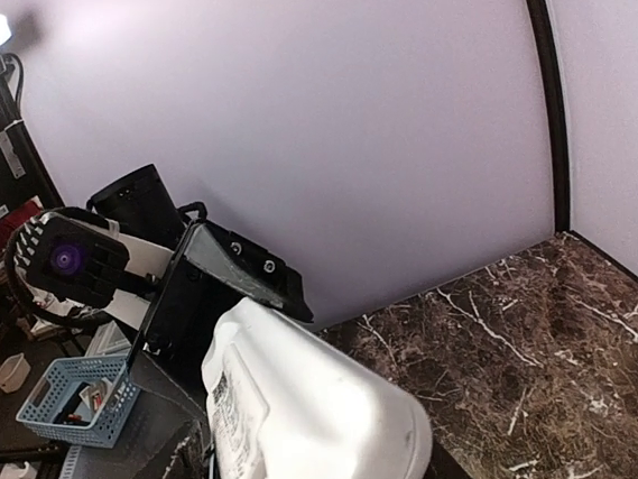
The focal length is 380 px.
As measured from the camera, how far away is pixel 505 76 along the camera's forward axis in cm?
66.0

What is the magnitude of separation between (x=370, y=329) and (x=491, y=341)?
23.6 cm

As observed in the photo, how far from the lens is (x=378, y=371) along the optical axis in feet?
2.06

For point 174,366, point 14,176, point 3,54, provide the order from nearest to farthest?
1. point 174,366
2. point 3,54
3. point 14,176

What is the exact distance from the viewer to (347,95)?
2.084 ft

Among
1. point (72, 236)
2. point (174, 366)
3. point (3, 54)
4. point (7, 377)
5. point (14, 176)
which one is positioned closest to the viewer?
point (72, 236)

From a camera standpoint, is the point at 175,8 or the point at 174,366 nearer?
the point at 174,366

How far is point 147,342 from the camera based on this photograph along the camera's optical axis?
184 millimetres

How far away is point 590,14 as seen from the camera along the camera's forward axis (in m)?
0.48

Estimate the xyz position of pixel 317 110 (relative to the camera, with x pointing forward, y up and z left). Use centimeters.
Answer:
(63.9, 22.2, 0.1)

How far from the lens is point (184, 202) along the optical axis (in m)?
0.67

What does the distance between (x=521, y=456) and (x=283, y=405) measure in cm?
50.4

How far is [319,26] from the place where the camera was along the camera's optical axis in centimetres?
57.8

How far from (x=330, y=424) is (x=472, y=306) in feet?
2.28

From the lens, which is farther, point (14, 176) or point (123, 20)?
point (14, 176)

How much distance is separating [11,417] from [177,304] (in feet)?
9.31

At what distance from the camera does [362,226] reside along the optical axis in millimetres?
742

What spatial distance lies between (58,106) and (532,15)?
928 millimetres

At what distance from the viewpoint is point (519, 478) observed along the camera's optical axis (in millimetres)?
380

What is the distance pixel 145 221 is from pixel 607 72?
75.0cm

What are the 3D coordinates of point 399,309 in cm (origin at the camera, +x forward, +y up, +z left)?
(74.9, -13.8, -16.2)

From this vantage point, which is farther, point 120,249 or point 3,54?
point 3,54

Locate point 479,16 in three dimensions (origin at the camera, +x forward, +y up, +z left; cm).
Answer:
(60.3, 42.1, -30.9)
